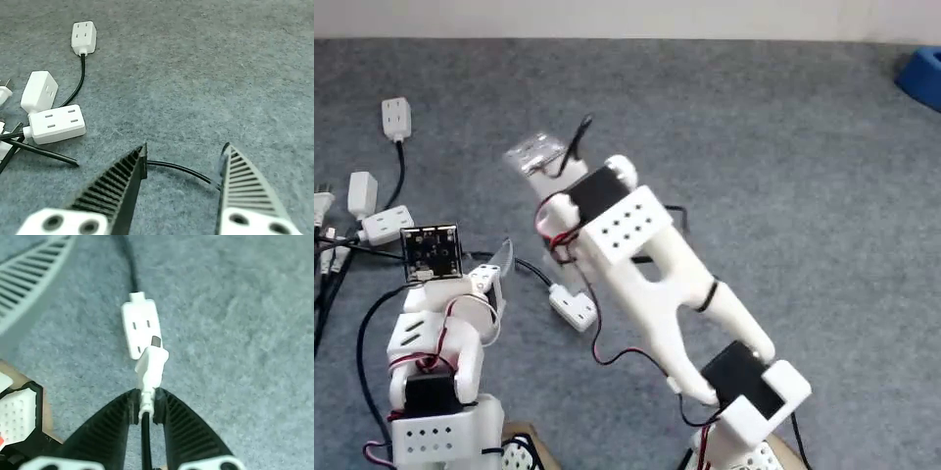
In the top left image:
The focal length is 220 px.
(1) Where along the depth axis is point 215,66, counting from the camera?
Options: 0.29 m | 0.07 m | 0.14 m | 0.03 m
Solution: 0.29 m
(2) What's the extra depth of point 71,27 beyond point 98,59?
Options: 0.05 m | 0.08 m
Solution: 0.05 m
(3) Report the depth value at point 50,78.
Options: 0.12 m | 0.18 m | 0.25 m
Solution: 0.25 m
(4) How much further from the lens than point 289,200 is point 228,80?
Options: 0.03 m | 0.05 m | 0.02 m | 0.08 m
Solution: 0.08 m
